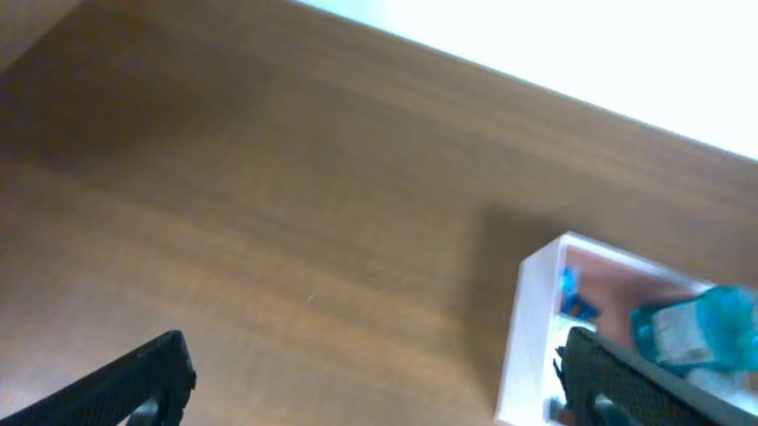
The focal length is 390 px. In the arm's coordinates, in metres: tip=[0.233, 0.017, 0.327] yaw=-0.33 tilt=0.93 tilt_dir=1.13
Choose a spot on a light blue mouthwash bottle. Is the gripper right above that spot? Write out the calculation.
Light blue mouthwash bottle: pixel (695, 333)
Spot straight below the gripper: (329, 391)
Offset right in the image ≈ 0.362 m
Offset up in the image ≈ 0.055 m
Image right, in the arm's axes = (cos(yaw), sin(yaw)) = (cos(-0.33), sin(-0.33)) = (0.946, -0.324)
Image up, in the arm's axes = (-sin(yaw), cos(yaw)) = (0.324, 0.946)
Move = offset right · image right + offset up · image up = 0.362 · (0.946, -0.324) + 0.055 · (0.324, 0.946) = (0.360, -0.065) m
Goal = tip + move = (0.233, 0.017) + (0.360, -0.065) = (0.593, -0.048) m
Length of the move = √(0.360² + (-0.065)²) = 0.366 m
Lined up (within 0.02 m)? 0.366 ≥ 0.02, so no
